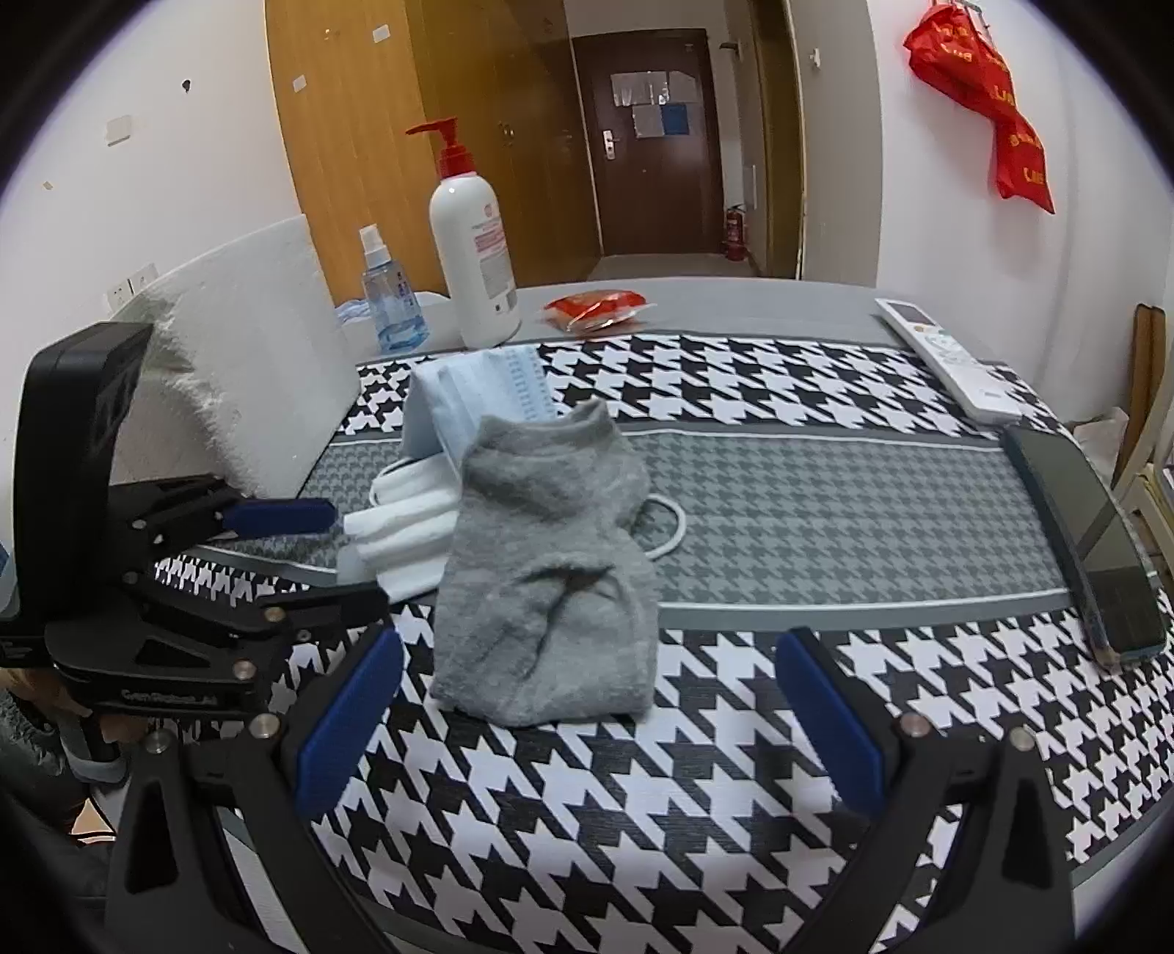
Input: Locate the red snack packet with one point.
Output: 598,309
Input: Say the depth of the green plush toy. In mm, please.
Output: green plush toy not visible
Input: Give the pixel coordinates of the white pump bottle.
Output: 472,249
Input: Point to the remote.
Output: 954,357
